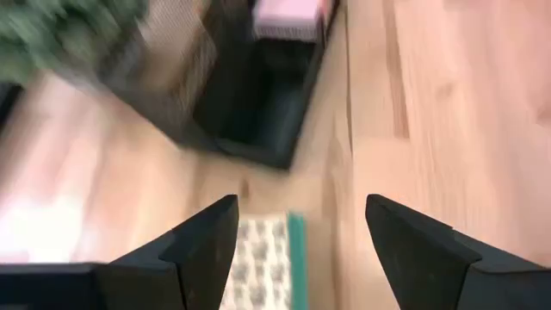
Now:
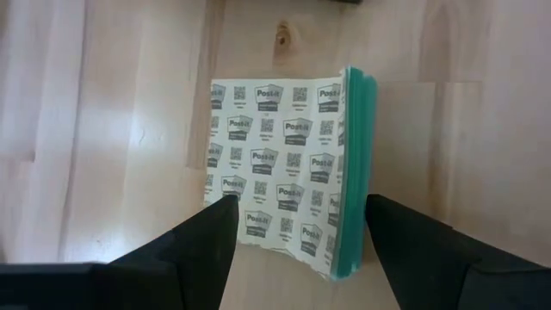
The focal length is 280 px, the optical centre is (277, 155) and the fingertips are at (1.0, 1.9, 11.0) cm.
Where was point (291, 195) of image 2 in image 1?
[258, 294]
